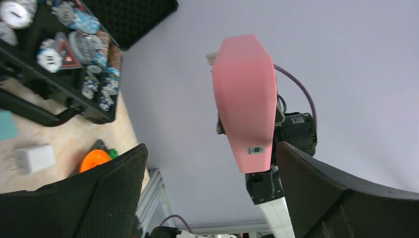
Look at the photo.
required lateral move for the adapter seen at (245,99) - right
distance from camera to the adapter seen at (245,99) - 13.8 cm
